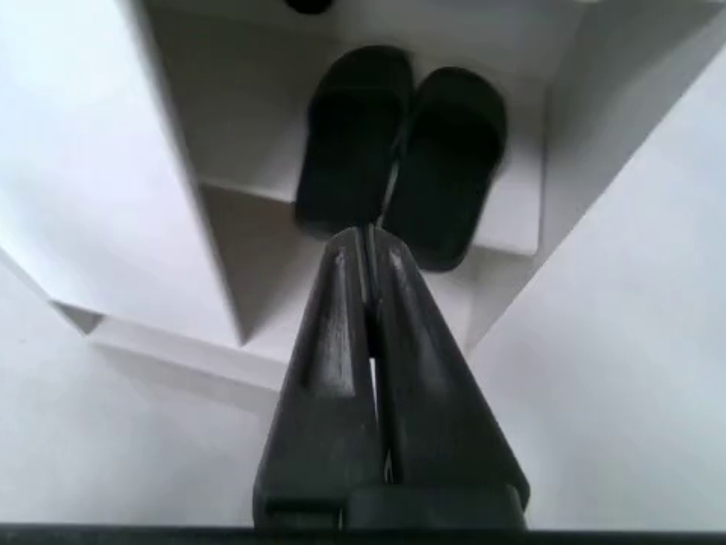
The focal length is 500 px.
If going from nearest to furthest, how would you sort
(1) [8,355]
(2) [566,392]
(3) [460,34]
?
(2) [566,392] → (3) [460,34] → (1) [8,355]

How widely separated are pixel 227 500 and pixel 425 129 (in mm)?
564

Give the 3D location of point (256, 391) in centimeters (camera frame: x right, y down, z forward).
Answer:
(-16.7, 18.4, 76.0)

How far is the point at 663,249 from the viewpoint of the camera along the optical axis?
0.267 m

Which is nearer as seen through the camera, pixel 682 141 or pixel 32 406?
pixel 682 141

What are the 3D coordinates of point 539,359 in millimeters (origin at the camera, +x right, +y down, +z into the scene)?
(137, 68, 400)

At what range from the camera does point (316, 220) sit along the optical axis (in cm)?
43.4

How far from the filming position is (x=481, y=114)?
0.464 meters

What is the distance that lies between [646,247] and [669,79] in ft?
0.278

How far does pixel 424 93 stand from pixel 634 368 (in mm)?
313

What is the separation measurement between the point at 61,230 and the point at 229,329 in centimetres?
21.2

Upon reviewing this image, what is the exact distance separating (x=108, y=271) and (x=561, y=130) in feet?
1.558

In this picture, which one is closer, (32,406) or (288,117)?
(288,117)

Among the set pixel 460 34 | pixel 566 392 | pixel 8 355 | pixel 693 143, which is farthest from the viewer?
pixel 8 355

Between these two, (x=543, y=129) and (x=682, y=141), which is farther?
(x=543, y=129)

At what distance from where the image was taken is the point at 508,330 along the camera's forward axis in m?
0.423

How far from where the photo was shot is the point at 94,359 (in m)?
0.756

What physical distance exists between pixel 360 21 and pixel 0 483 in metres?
0.790

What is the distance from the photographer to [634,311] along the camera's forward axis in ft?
0.983

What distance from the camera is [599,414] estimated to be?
36.1cm

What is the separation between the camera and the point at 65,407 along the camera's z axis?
720mm

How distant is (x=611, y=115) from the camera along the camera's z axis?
0.325 meters

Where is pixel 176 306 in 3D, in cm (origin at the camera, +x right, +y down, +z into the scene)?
(-21.8, 3.9, 56.1)
